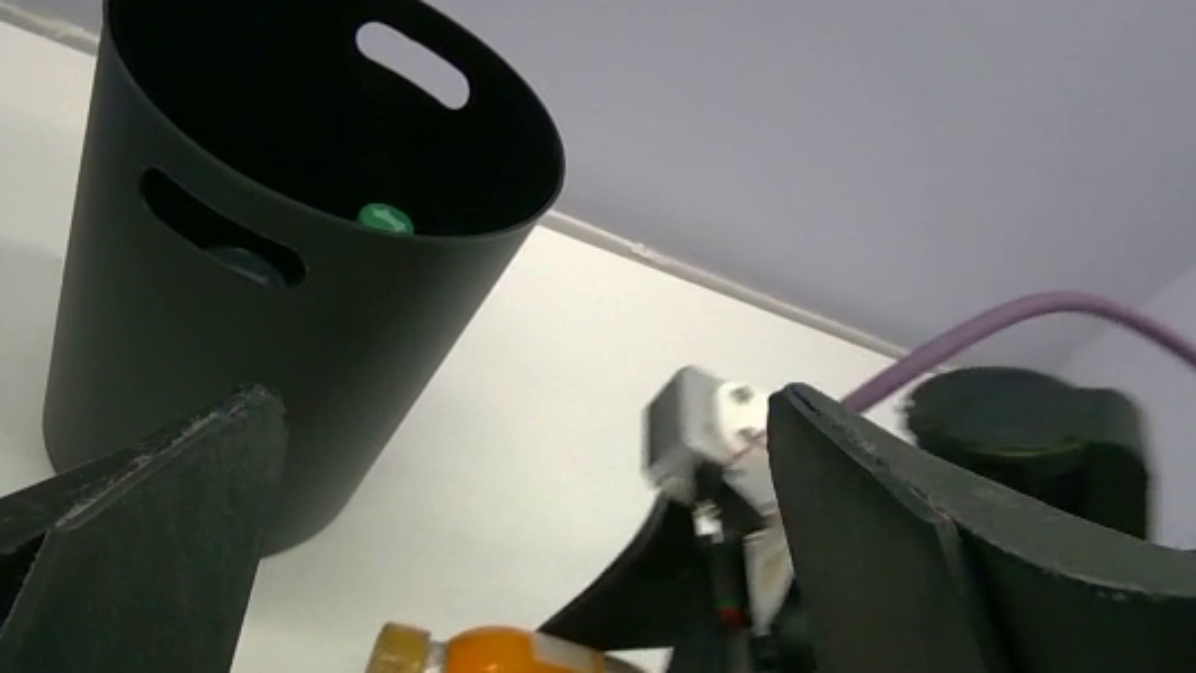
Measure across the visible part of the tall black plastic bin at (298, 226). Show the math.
Actual span ≈ 16.2 cm
Edges: (81, 171), (469, 321)
Span in the image = √((469 - 81)² + (321 - 171)²) = 416 px
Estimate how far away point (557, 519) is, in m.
0.576
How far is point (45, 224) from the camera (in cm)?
54.3
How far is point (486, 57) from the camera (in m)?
0.432
